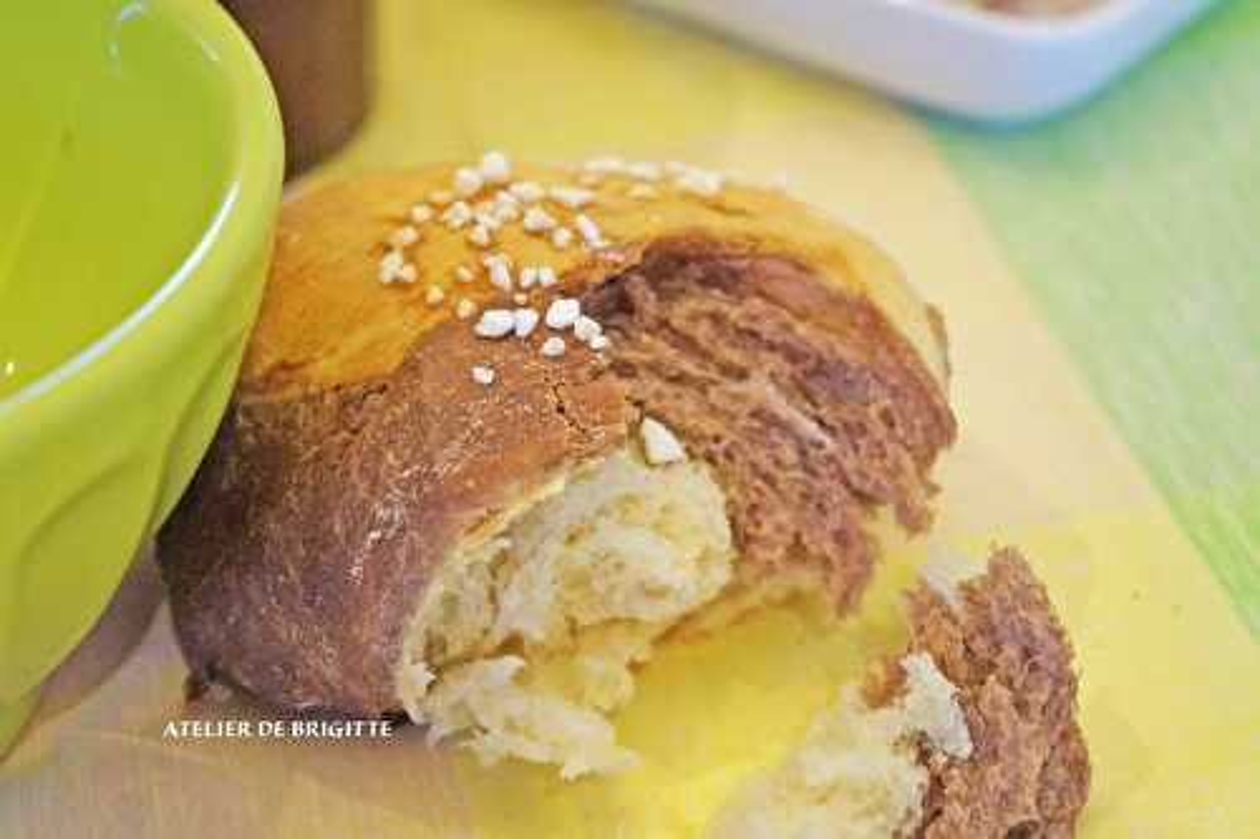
Who's closer to the camera, pixel (223,245) or pixel (754,406)? Answer: Pixel (223,245).
Please compute the straight-line distance between the brioche bread at (545,444) and pixel (754,406). Answer: 1.4 in.
Guess how far the brioche bread at (545,444) is from the lens. Answer: 13.0 in.
Could you tell me how far apart pixel (223,245) and pixel (593,278) really are? Answer: 2.3 in.
At what distance from the camera does pixel (593,278) appear? Answer: 13.7 in.
